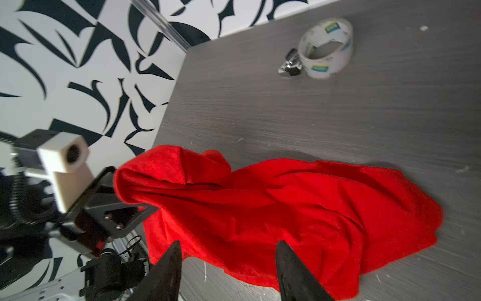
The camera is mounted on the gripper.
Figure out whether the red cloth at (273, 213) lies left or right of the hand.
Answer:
Right for the red cloth at (273, 213).
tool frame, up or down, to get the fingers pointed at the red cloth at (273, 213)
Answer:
Shift down.
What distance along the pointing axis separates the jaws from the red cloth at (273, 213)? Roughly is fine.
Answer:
5 in from the fingertips.
